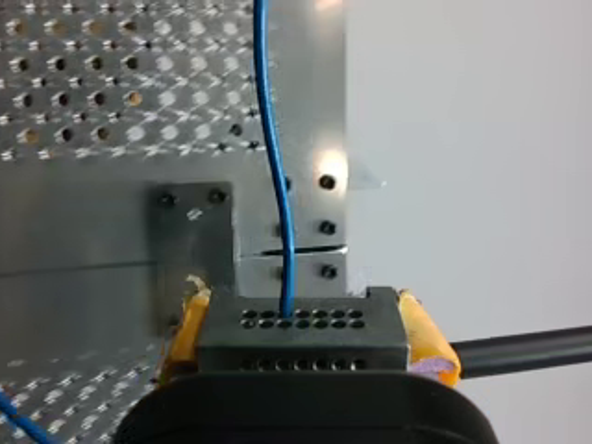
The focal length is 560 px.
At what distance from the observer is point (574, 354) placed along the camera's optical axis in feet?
1.513

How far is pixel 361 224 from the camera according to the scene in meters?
0.412

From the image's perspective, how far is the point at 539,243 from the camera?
17.32 inches

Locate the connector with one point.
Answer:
[302, 332]

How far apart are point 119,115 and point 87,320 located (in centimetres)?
12.7

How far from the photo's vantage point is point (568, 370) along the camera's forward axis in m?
0.463

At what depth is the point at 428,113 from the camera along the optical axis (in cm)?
40.1

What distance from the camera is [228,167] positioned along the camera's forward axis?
0.350 meters

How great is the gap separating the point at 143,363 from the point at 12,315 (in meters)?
0.083

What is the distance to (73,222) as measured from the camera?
1.098 feet

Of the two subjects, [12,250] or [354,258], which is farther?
[354,258]

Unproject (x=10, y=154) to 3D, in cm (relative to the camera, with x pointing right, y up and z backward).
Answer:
(-16.6, 3.9, -32.5)

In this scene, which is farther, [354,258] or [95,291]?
[354,258]

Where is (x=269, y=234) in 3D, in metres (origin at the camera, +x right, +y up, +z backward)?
(-0.017, -0.008, -0.362)

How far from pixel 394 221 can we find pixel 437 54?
120mm

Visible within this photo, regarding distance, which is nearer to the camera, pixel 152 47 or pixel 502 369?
pixel 152 47

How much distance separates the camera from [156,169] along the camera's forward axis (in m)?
0.341

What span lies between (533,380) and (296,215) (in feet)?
0.832
